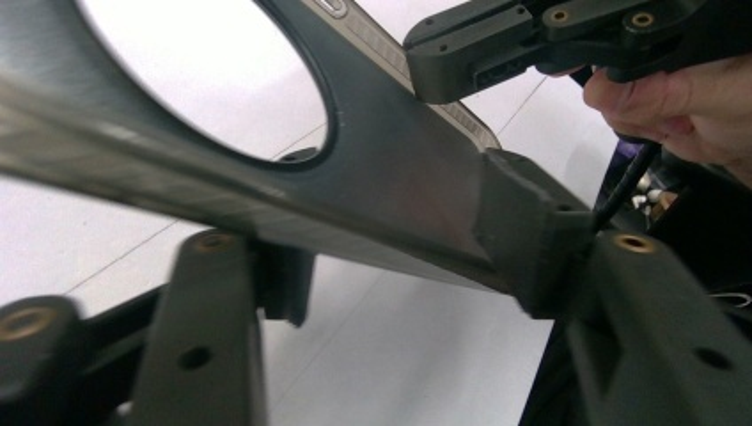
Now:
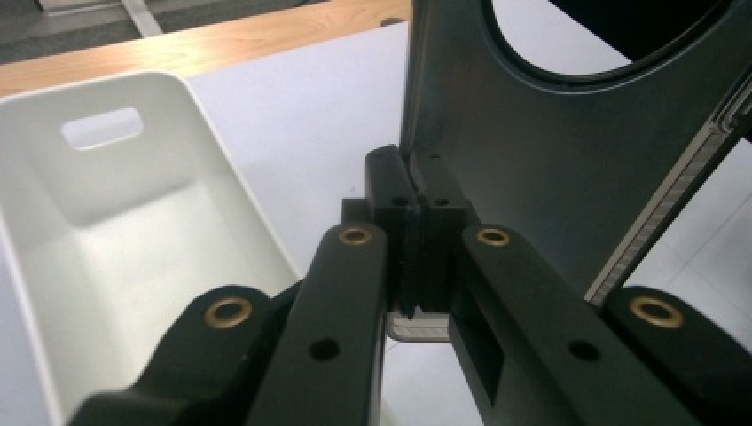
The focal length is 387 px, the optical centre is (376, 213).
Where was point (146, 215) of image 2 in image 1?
out of view
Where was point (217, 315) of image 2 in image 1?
on the gripper
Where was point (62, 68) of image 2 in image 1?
out of view
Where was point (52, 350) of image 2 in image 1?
out of view
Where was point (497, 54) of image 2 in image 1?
moved
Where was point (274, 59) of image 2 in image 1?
out of view
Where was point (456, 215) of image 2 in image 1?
moved
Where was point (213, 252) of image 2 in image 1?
out of view
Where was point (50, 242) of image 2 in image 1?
out of view
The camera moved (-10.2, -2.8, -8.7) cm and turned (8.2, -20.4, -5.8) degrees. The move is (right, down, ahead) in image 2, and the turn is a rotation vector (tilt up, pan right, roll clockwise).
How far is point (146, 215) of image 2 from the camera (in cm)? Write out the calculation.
In image 1: out of view, so can't triangulate
Estimated depth ≈ 26.7 cm
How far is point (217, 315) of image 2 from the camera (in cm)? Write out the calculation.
In image 1: it moves with the camera, so can't triangulate
Estimated depth ≈ 6.3 cm
